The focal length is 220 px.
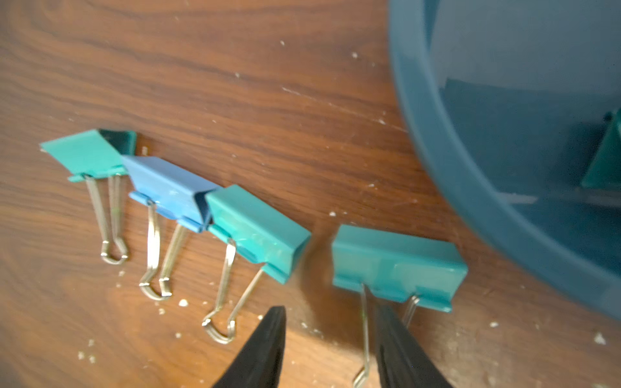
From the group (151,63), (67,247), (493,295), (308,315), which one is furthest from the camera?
(67,247)

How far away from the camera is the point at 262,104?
12.0cm

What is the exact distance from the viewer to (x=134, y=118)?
0.142m

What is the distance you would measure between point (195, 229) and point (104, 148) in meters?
0.073

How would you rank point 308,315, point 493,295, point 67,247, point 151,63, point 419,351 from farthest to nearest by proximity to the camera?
1. point 67,247
2. point 151,63
3. point 308,315
4. point 493,295
5. point 419,351

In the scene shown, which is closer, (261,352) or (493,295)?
(261,352)

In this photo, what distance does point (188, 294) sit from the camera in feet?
0.447

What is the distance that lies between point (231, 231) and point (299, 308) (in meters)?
0.054

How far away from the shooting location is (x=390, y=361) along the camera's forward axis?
0.070 metres

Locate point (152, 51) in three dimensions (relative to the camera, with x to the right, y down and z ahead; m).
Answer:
(-0.104, -0.085, 0.138)

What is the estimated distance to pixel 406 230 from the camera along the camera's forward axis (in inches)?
4.14

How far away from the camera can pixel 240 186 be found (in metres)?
0.125

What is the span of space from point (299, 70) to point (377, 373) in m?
0.149

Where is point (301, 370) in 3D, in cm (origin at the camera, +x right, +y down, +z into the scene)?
(-0.8, 8.9, 11.8)

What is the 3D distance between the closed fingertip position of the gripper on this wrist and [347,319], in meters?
0.025

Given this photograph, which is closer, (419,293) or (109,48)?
(419,293)

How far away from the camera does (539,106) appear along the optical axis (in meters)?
0.086

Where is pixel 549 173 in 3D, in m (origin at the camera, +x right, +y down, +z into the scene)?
(0.092, -0.008, 0.086)

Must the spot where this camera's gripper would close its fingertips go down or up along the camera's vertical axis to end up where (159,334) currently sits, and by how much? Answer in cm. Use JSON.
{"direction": "down", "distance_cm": 3.5}

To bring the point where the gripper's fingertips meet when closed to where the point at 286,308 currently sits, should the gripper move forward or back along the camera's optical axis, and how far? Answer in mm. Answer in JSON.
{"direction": "forward", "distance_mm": 25}

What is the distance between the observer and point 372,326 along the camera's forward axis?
0.108 meters

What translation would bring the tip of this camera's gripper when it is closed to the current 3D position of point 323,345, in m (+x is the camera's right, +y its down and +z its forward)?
(0.003, 0.024, 0.020)

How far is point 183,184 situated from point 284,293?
7.7cm

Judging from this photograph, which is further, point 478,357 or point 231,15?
point 231,15

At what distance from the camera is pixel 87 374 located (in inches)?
6.23

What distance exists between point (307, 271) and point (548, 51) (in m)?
0.136
